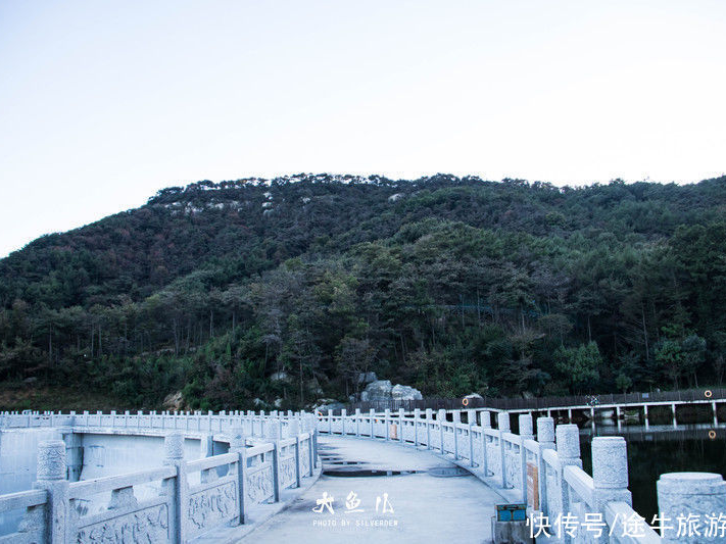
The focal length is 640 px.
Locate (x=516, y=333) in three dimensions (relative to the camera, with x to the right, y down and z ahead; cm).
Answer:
(1205, 482, 5021)

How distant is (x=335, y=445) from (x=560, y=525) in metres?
17.3

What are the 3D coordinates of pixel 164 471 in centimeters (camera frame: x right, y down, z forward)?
(-213, 214, 680)

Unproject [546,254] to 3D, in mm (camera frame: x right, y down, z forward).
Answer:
(17078, -1610, 59336)

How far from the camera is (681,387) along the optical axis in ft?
157

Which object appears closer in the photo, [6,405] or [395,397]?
[395,397]

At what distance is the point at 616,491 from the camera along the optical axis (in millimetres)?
4593

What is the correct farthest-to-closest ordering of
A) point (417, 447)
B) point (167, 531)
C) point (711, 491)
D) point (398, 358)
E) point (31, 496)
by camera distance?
point (398, 358) → point (417, 447) → point (167, 531) → point (31, 496) → point (711, 491)

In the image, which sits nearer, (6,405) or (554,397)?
(554,397)

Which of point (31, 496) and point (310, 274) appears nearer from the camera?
point (31, 496)

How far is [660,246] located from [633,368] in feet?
42.0

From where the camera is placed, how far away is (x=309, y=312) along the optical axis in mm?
47799

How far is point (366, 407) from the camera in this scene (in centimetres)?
3716

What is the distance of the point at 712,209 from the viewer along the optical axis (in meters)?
64.4

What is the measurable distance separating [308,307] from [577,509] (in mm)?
43005

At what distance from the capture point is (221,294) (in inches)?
2383

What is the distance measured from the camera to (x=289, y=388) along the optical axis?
4606 centimetres

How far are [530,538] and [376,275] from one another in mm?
45166

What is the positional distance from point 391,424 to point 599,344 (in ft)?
118

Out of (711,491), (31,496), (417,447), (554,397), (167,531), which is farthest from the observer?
(554,397)

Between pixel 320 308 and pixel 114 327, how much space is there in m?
25.0

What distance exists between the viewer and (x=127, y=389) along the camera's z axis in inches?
2146

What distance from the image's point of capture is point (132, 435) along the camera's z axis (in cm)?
3245
